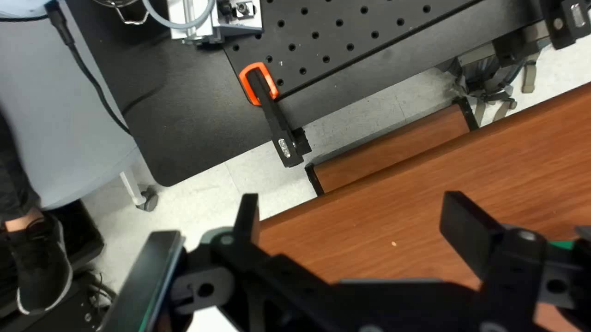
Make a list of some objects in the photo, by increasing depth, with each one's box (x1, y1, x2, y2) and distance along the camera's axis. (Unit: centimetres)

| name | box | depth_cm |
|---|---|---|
| white metal device | [167, 0, 262, 44] | 34.2 |
| black perforated board | [224, 0, 478, 97] | 35.1 |
| black clamp | [239, 62, 311, 167] | 36.5 |
| gray chair | [0, 3, 157, 210] | 73.5 |
| black sneaker | [5, 216, 72, 314] | 76.7 |

